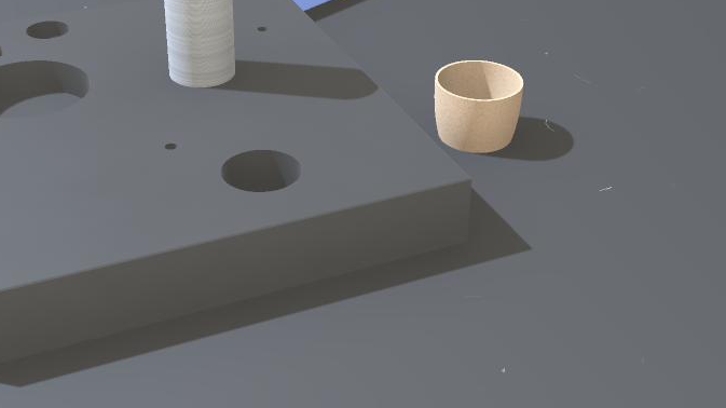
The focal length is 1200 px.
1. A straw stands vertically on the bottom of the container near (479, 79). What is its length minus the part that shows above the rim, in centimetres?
2.3 centimeters
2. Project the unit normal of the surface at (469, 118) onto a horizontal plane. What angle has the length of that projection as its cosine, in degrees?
3 deg
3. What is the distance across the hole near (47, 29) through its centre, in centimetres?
1.8 centimeters
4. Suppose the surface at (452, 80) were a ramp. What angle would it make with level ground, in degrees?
88 deg
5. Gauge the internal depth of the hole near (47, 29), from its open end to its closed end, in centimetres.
0.7 centimeters
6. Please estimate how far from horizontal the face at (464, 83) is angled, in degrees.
86 deg
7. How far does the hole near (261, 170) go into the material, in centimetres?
1.5 centimeters
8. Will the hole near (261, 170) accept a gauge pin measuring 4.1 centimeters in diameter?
Nope
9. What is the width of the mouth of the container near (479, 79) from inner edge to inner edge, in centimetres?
3.3 centimeters
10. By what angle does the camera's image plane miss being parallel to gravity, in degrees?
33 deg
